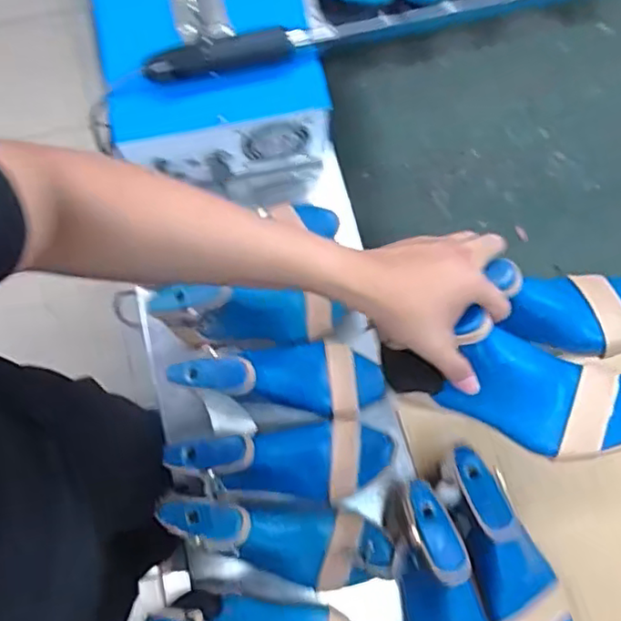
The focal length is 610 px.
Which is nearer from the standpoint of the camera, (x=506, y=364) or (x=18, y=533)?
(x=506, y=364)

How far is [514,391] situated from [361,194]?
0.486 m

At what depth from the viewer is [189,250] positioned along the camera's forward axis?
1.466 ft

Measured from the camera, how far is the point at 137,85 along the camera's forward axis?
731 millimetres

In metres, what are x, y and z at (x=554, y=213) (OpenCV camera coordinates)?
(0.352, -0.140, 0.888)

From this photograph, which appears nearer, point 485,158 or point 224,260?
point 224,260

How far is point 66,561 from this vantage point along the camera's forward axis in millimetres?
732

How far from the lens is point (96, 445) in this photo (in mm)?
706

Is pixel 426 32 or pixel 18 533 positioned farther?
pixel 426 32

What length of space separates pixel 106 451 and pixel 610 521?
1.941 ft

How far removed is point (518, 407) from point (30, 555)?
57.1 cm

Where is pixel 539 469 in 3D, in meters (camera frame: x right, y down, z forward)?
(0.281, 0.195, 0.756)

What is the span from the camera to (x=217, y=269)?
46.0 cm

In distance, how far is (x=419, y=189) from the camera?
917 mm

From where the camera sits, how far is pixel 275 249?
1.484 ft

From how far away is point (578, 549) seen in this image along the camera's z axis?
71.5cm

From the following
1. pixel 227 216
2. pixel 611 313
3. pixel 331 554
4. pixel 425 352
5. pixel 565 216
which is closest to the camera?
pixel 227 216

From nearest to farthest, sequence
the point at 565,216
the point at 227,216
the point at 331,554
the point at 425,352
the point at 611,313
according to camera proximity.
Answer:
the point at 227,216
the point at 425,352
the point at 611,313
the point at 331,554
the point at 565,216

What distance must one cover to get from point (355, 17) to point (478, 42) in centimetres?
19.9

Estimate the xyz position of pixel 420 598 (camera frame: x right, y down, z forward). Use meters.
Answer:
(0.117, 0.307, 0.656)

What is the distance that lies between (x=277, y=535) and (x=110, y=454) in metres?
0.215

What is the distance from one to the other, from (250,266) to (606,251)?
0.623 meters

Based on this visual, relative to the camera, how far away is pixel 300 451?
69.3 cm
